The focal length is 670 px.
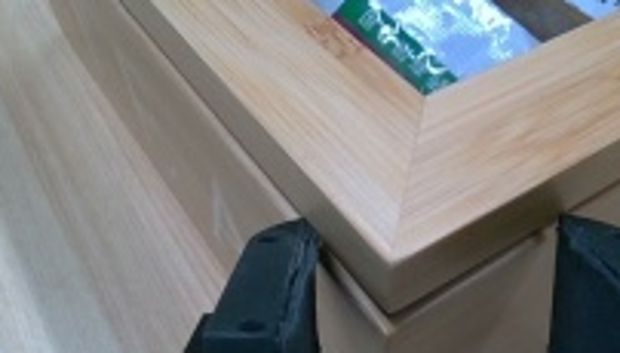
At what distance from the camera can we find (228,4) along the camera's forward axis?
0.364 ft

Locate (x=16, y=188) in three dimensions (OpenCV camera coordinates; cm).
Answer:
(-9.3, 0.4, 22.5)

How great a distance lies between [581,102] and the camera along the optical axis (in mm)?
88

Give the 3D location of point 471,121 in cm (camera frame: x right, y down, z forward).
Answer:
(2.1, -0.7, 8.7)

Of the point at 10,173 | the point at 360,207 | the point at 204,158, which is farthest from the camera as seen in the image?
the point at 10,173

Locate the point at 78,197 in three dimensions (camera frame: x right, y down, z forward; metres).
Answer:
(-0.073, 0.007, 0.220)

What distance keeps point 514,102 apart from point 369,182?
24mm

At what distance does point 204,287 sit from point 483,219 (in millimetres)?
127

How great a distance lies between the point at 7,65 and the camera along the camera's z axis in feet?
0.899

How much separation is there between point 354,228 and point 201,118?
0.052m

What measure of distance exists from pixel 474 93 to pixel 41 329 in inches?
5.67

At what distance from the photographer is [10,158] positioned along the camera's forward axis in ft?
0.774

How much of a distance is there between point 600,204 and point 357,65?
40 mm

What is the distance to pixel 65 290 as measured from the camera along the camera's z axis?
7.67 inches

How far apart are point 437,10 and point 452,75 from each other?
2.7 cm

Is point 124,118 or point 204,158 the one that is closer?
point 204,158

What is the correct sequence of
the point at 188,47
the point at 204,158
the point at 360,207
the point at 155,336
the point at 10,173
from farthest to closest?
the point at 10,173 → the point at 155,336 → the point at 204,158 → the point at 188,47 → the point at 360,207

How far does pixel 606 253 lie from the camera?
77mm

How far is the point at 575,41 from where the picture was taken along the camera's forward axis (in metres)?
0.096

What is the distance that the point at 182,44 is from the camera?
0.350 feet

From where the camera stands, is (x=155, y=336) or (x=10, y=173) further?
(x=10, y=173)

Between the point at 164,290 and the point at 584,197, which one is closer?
the point at 584,197

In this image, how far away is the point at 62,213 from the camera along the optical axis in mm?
216
